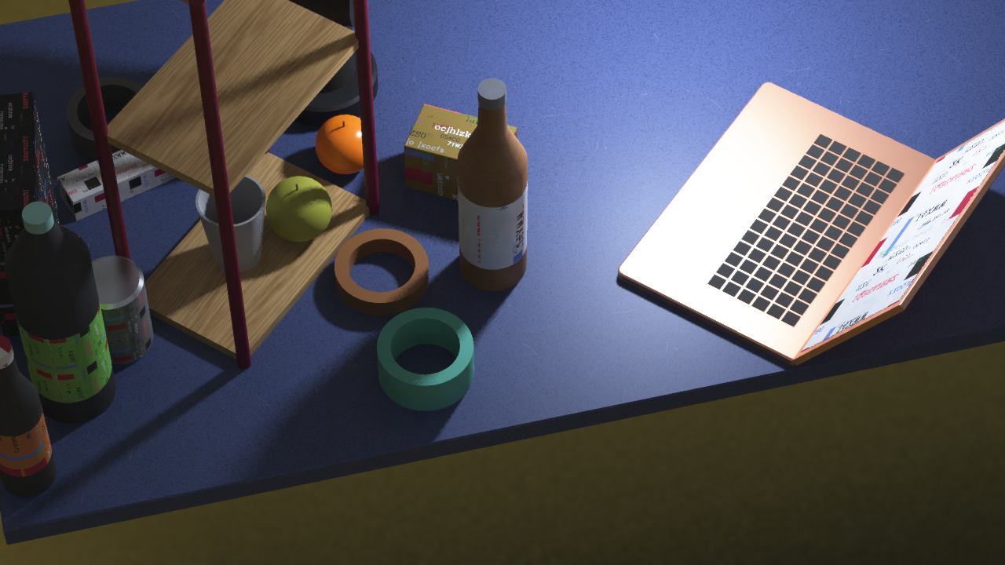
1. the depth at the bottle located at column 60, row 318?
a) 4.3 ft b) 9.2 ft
b
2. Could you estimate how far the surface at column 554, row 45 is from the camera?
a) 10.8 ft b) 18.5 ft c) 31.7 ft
a
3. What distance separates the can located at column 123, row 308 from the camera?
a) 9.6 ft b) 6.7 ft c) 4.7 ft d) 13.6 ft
a
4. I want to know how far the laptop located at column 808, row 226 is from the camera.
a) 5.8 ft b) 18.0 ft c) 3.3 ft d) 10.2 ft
d
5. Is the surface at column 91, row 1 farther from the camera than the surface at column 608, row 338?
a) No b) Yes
b
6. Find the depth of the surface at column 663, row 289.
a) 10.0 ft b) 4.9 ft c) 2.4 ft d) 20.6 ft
a
